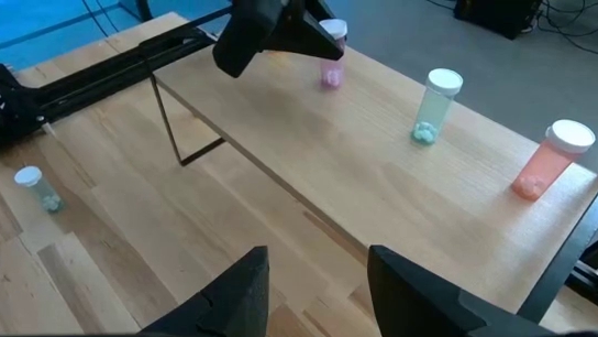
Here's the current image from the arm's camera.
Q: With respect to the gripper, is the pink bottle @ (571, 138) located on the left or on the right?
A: Confirmed: right.
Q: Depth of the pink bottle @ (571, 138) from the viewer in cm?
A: Maybe 23.9 centimeters.
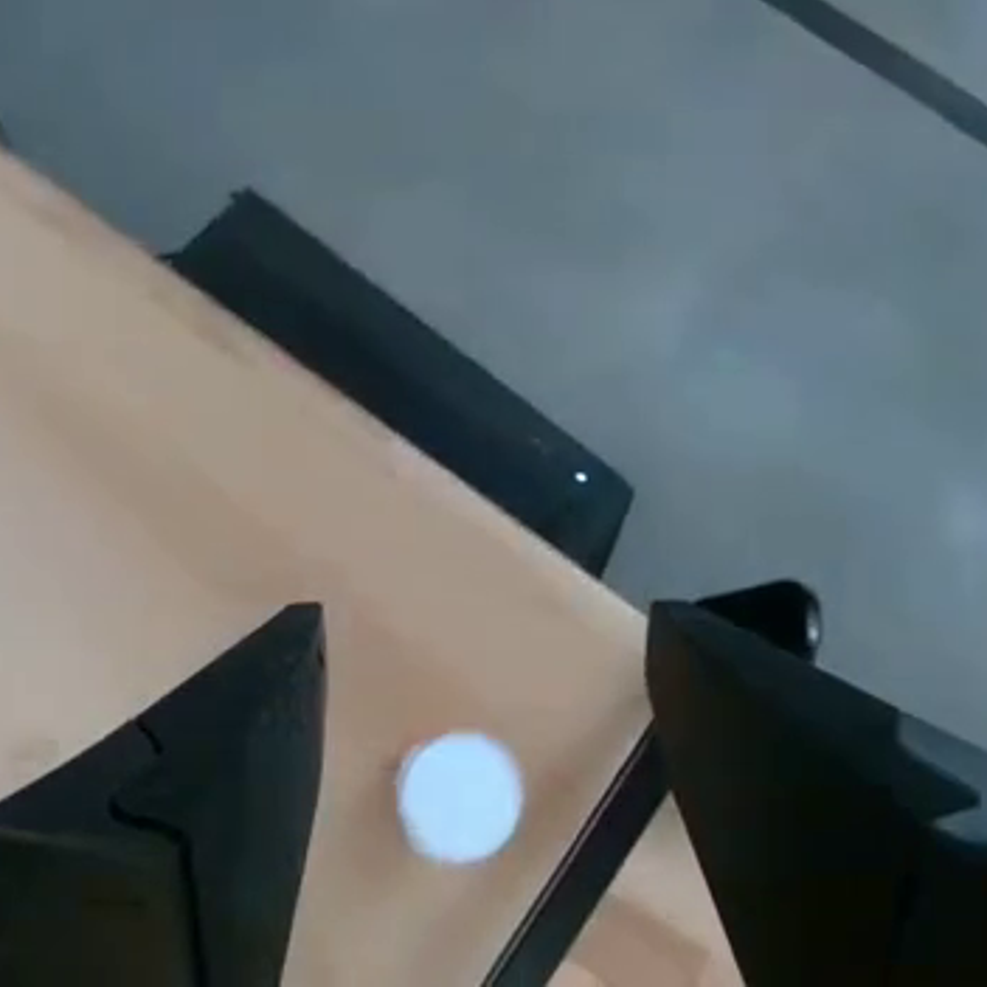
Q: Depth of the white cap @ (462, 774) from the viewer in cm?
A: Maybe 19.8 centimeters.
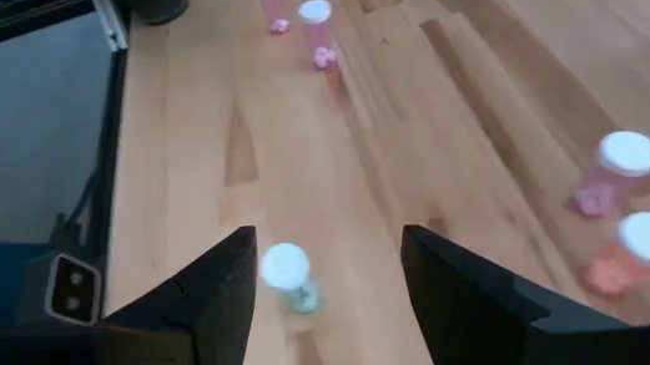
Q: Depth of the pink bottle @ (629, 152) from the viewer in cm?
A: Maybe 21.8 centimeters.
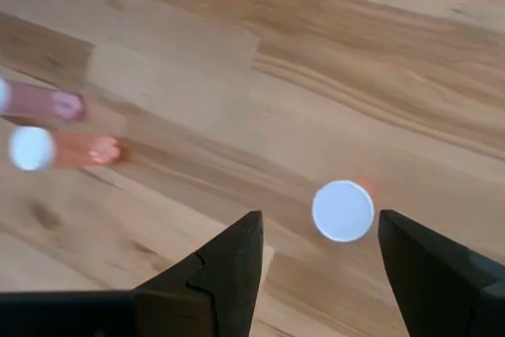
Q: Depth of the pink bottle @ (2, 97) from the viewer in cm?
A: Maybe 20.2 centimeters.
